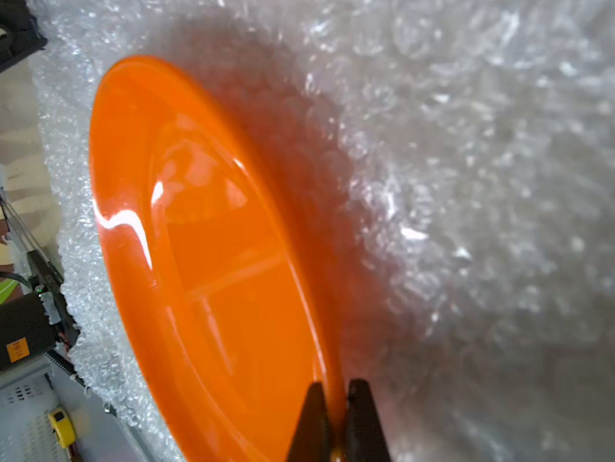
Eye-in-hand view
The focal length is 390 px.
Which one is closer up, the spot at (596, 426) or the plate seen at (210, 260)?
spot at (596, 426)
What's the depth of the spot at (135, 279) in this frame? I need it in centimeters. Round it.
19
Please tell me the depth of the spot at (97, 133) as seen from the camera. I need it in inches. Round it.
6
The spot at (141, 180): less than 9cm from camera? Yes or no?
No.
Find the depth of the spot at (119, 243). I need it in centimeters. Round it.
18
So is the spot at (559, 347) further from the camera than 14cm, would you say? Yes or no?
No.
